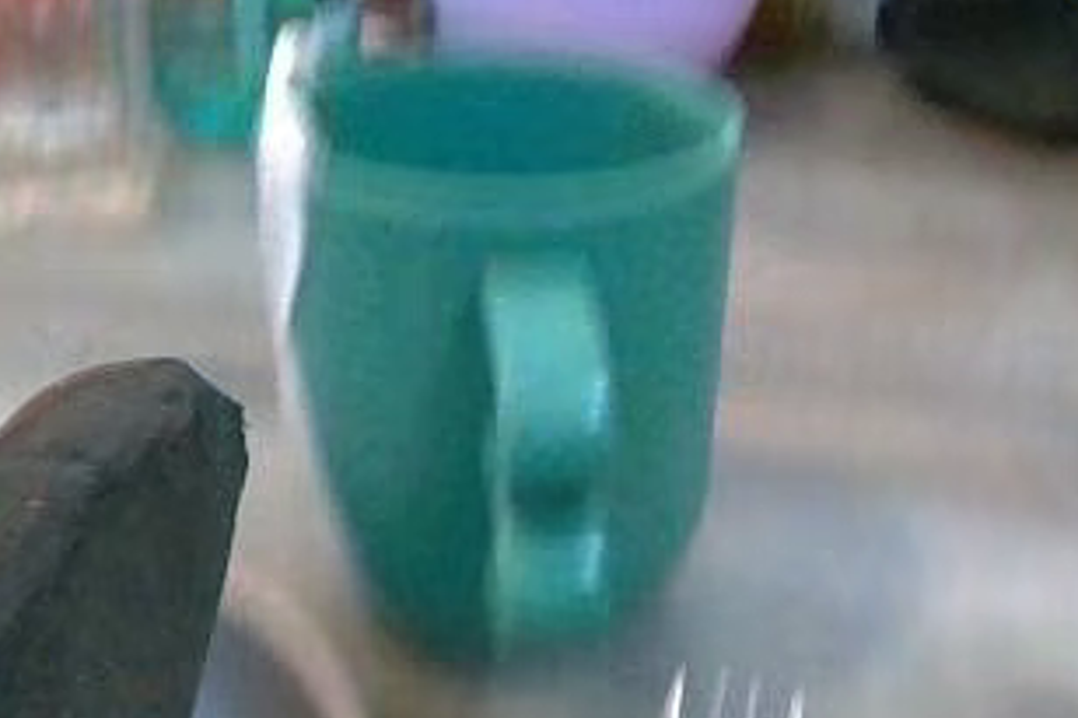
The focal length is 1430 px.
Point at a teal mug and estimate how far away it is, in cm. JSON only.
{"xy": [495, 232], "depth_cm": 19.7}
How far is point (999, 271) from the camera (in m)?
0.38
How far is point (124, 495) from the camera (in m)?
0.08
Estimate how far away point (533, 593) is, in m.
0.20
